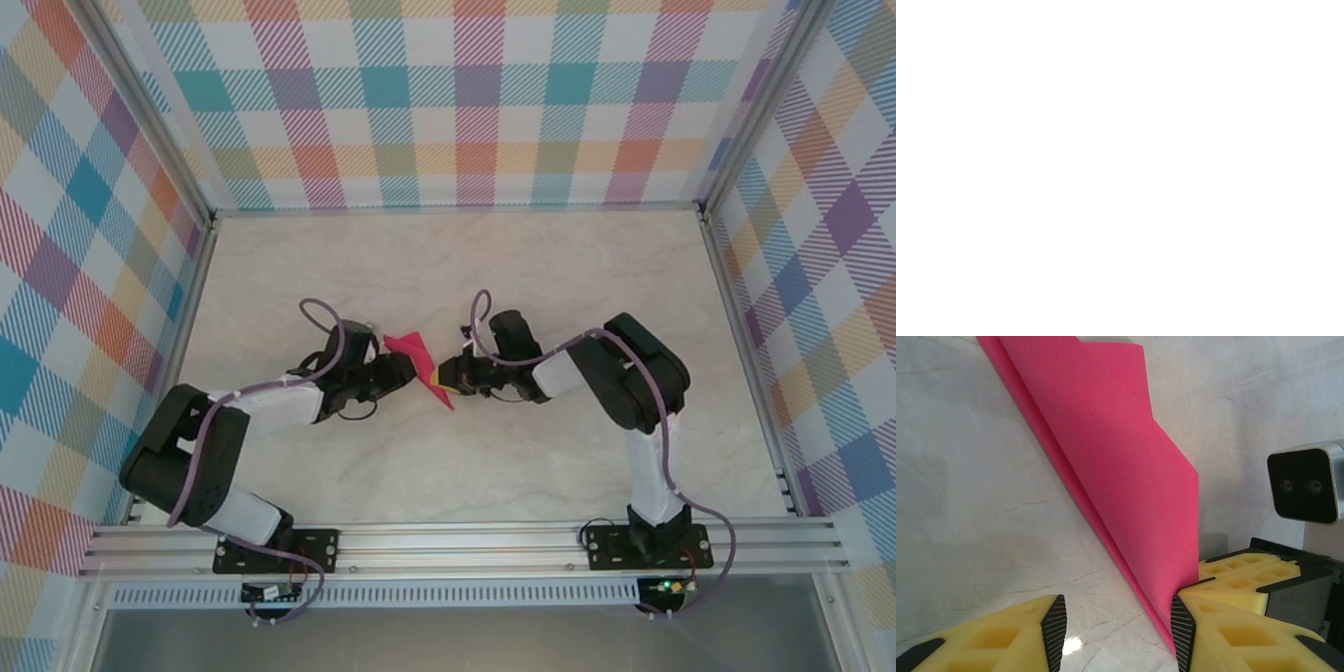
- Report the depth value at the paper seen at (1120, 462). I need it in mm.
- Looks like 111 mm.
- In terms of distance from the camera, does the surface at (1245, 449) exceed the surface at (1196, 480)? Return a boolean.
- true
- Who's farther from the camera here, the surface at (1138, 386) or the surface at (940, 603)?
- Probably the surface at (1138, 386).
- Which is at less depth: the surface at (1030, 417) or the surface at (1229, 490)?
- the surface at (1030, 417)
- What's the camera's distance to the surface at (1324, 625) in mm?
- It's 128 mm away.
